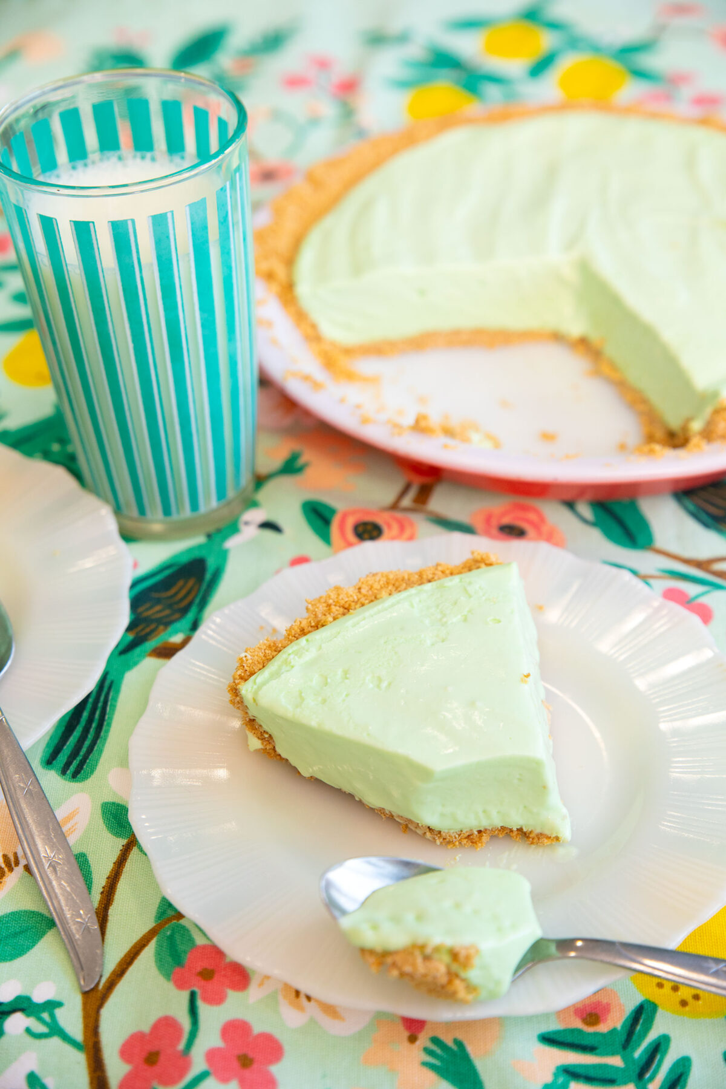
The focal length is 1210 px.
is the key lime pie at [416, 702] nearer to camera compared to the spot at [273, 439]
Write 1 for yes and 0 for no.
1
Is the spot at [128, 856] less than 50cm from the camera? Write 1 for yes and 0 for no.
1
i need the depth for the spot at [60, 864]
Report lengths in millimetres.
358
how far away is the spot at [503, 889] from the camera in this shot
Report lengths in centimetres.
33.0
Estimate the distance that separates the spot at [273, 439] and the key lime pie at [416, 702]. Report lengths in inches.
7.8
